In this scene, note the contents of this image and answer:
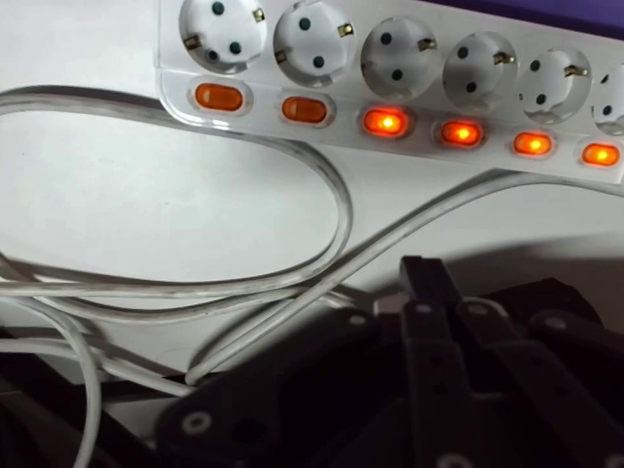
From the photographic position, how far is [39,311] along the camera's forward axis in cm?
30.7

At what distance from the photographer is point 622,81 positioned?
258 mm

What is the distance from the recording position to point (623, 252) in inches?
13.14

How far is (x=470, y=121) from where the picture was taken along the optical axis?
0.812ft

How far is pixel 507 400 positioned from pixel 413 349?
0.021 meters

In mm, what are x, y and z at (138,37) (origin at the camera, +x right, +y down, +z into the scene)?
(-90, -103, 255)

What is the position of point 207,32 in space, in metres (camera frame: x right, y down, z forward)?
(-0.051, -0.099, 0.237)

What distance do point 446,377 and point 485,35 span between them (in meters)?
0.203

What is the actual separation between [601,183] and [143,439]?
0.286 m

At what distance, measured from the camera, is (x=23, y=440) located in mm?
327

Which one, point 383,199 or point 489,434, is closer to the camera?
point 489,434

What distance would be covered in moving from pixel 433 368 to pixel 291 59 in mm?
192

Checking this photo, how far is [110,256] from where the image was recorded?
306 millimetres

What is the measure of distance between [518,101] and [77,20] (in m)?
0.229

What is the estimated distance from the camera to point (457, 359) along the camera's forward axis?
9.7cm

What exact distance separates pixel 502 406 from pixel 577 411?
0.015 meters

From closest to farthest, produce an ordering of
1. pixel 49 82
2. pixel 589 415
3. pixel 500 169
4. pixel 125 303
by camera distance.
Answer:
pixel 589 415, pixel 49 82, pixel 500 169, pixel 125 303

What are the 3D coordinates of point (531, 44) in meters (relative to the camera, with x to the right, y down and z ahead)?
(0.109, -0.094, 0.231)

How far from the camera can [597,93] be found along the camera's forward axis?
26.0cm

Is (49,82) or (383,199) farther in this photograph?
(383,199)

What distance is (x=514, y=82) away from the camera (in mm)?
239

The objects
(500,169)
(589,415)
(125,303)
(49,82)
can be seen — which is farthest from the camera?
(125,303)

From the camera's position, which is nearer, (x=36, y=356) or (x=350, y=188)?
(x=350, y=188)
